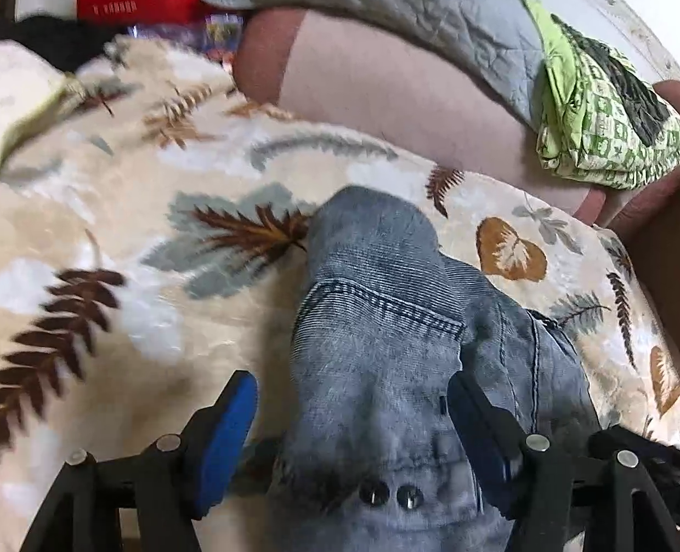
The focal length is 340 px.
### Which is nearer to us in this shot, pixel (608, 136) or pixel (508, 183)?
Pixel (608, 136)

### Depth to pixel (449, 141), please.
0.50 meters

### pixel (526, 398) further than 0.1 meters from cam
Yes

